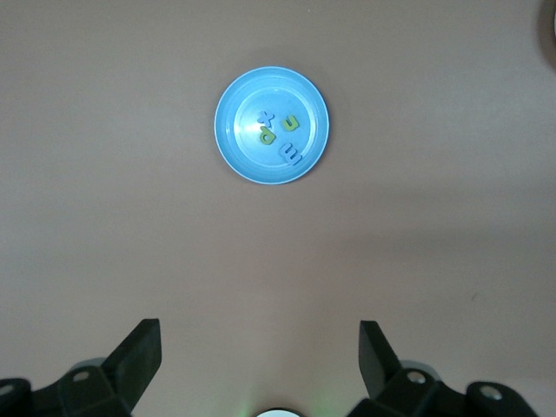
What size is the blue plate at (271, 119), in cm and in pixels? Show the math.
Physical size ≈ 19.8 cm
Edges: (271, 67), (271, 183)
Apparent size = 183 - 67 = 116 px
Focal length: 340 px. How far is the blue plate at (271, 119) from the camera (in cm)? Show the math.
Distance from the camera = focal length * physical size / apparent size = 340 * 19.8 / 116 = 58.0 cm
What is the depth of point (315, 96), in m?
0.57
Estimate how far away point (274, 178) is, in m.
0.60
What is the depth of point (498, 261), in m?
0.62
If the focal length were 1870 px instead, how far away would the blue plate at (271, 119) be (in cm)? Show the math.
Distance from the camera = focal length * physical size / apparent size = 1870 * 19.8 / 116 = 319.2 cm
